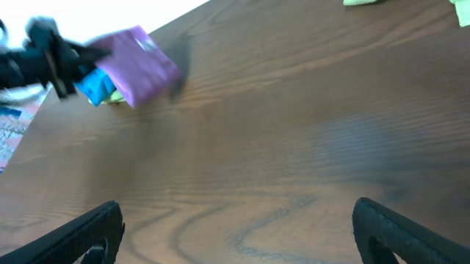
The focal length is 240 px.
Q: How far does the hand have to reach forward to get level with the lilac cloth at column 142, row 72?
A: approx. 14.0 inches
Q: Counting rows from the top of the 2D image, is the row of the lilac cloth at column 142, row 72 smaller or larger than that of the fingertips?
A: smaller
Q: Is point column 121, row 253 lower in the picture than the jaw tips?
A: yes
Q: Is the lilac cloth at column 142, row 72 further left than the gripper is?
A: yes
